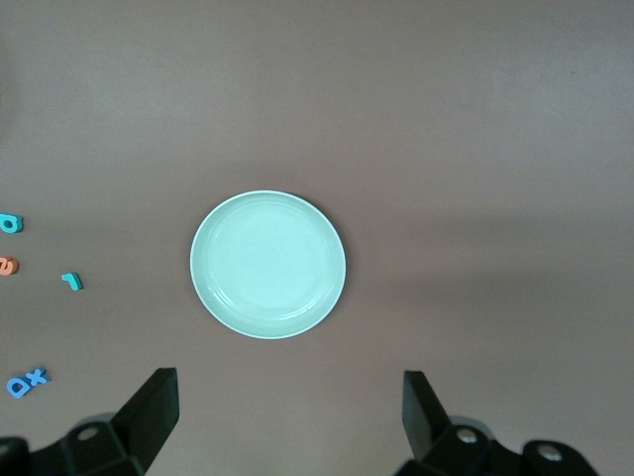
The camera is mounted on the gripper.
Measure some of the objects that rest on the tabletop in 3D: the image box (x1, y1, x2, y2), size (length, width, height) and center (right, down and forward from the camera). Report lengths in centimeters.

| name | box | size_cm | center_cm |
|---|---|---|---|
| turquoise plate | [190, 190, 346, 339] | [19.4, 19.3, 2.0] | [-6.3, 3.7, 50.4] |

